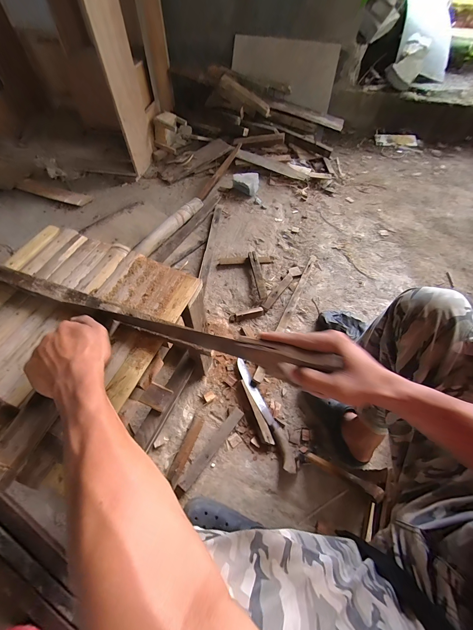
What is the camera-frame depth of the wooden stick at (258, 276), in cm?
100.1
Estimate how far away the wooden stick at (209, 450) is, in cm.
69.9
